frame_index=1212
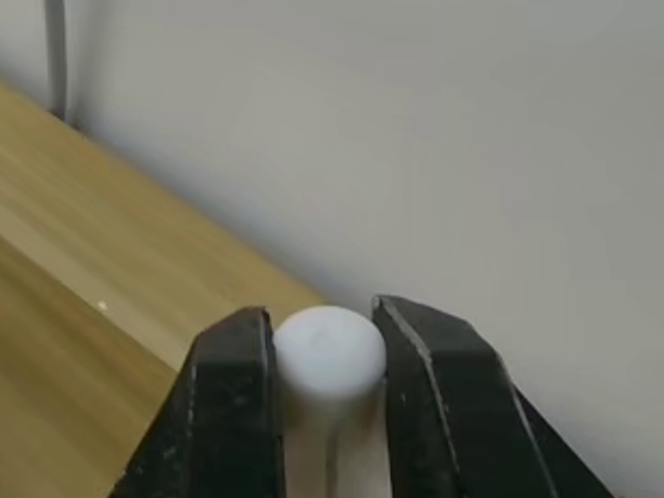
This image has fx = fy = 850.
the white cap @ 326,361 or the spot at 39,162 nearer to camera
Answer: The white cap @ 326,361
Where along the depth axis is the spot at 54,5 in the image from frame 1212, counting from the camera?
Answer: Around 28.5 cm
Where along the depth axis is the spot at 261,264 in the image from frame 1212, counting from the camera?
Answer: Around 27.2 cm
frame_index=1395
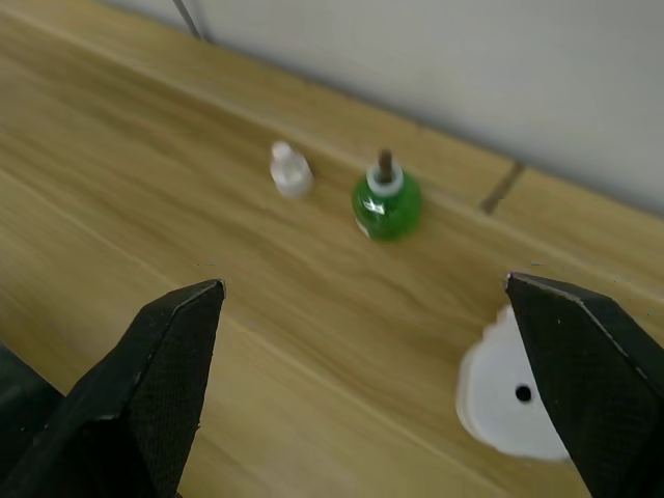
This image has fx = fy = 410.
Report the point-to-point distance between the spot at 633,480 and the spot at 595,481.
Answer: Around 1.0 cm
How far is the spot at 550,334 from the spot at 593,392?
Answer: Around 1.5 cm
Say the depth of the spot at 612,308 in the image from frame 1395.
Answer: Around 7.3 cm
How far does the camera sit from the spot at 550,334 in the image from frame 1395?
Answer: Around 8.2 cm
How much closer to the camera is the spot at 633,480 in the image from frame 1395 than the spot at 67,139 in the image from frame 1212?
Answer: 23.3 cm
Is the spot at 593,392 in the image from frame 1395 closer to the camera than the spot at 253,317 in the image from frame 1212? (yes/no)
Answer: Yes
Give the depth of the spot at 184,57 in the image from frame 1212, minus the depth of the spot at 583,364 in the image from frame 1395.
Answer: 19.8 cm
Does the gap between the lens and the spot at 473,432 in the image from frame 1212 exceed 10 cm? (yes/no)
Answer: No
